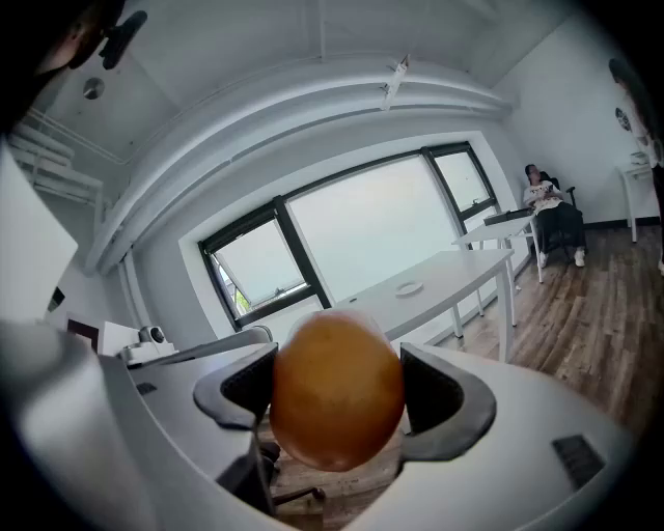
Which one is closer up, point (349, 222) or point (370, 291)?
Point (370, 291).
Any orange food in view? Return a boolean.
True
What's the 3D distance point (253, 335) to point (312, 187)?
Around 56.5 inches.
